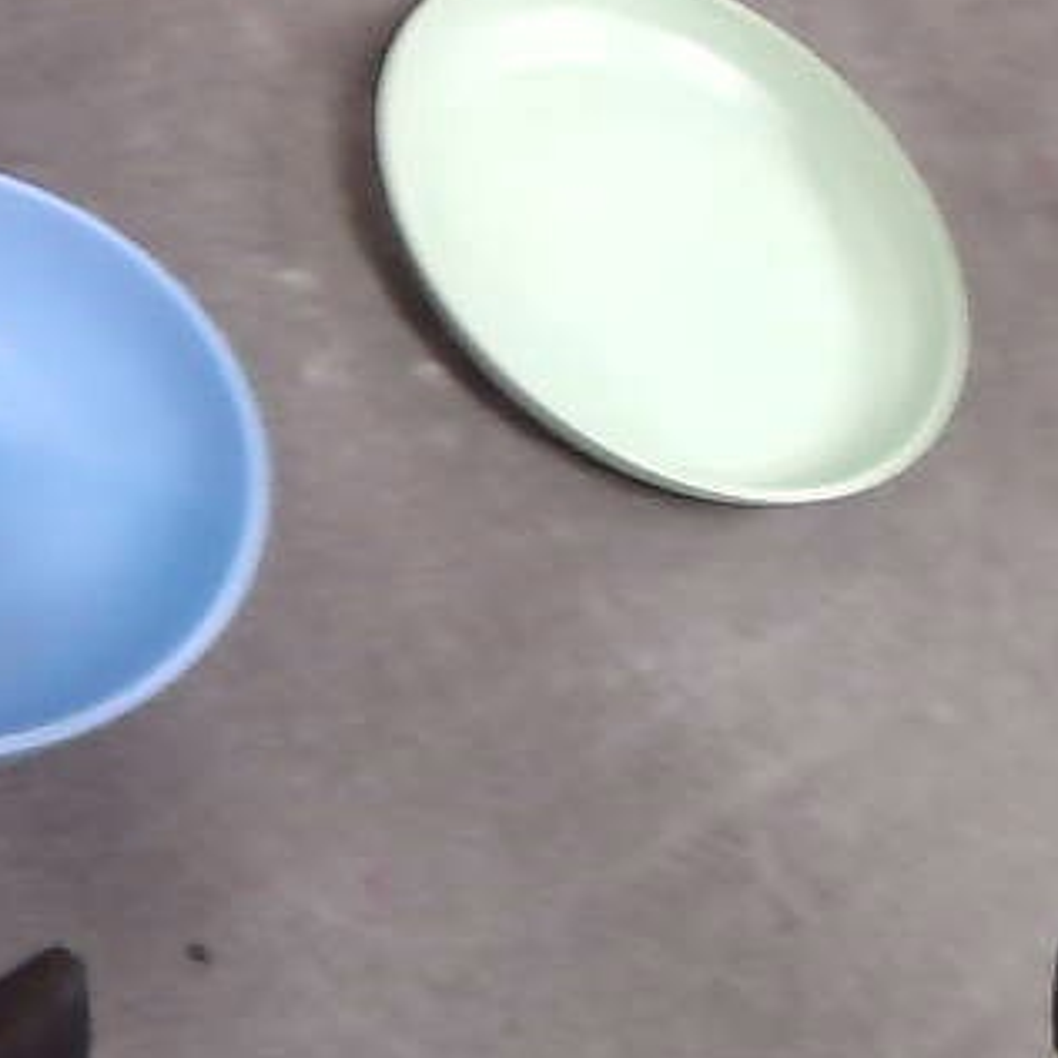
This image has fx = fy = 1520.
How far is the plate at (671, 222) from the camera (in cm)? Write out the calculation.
Physical size: about 20.1 cm
Edge pixels: (416, 11), (922, 454)
Size in pixels = sqrt((922 - 416)^2 + (454 - 11)^2) = 673 px
Depth = focal length * physical size / size in pixels = 1520 * 20.1 / 673 = 45.4 cm
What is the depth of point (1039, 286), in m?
0.568
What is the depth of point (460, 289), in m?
0.430
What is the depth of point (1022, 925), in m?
0.437
